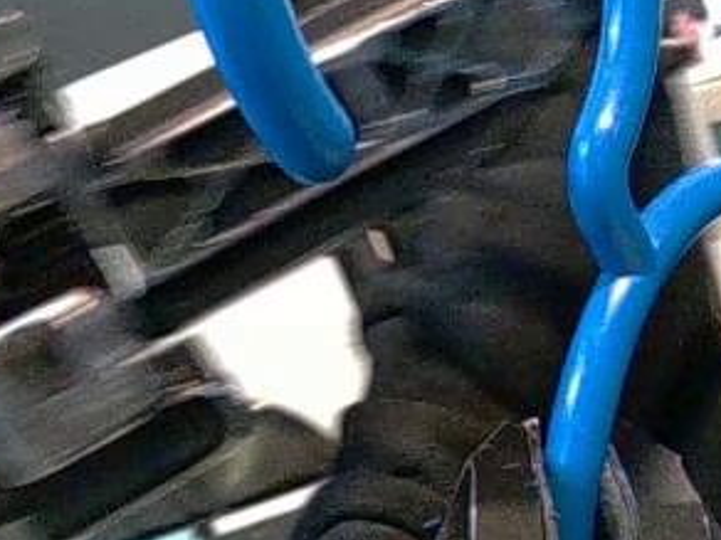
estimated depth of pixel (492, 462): 8.7 cm.
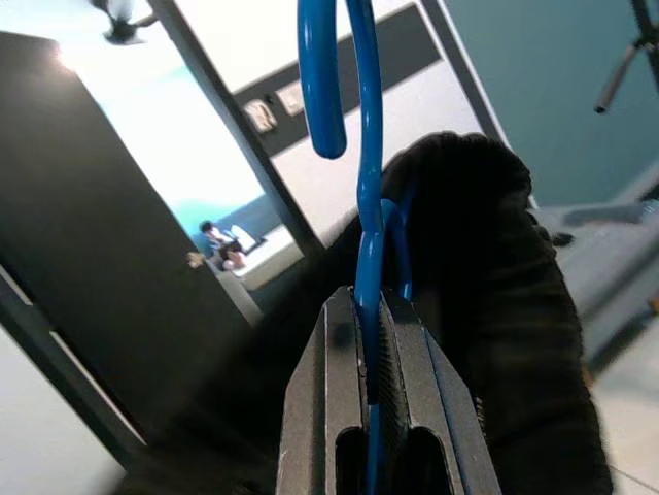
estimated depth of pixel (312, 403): 7.0 cm.
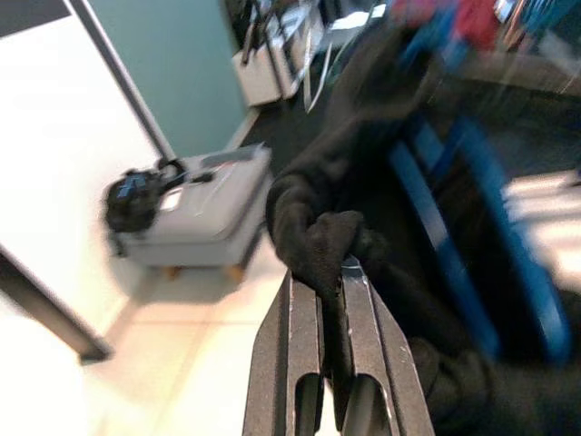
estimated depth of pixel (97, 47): 117.9 cm.
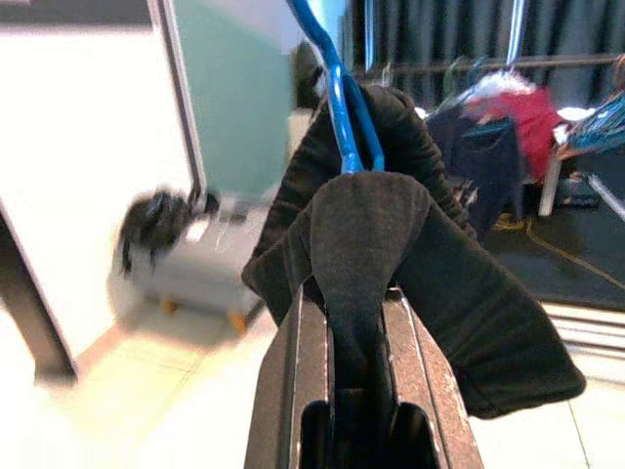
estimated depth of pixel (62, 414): 99.3 cm.
